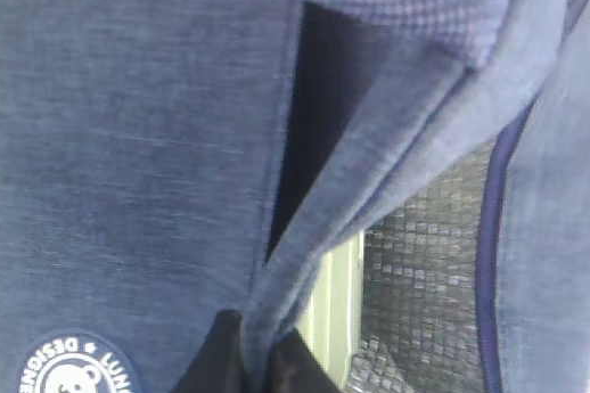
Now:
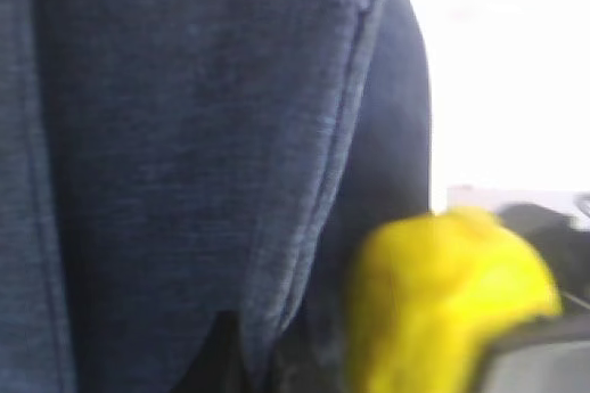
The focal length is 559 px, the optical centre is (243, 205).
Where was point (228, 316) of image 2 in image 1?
on the gripper
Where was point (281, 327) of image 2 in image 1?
on the gripper
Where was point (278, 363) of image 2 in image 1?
on the gripper
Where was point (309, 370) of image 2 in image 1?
on the gripper
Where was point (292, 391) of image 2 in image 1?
on the gripper
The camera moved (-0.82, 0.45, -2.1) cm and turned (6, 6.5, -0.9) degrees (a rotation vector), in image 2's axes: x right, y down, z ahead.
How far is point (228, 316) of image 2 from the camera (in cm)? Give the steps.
Same point in image 1: it moves with the camera, so can't triangulate
Depth by eye: about 11.4 cm
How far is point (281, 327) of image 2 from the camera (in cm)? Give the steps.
Same point in image 1: it moves with the camera, so can't triangulate
Depth by eye: about 10.6 cm
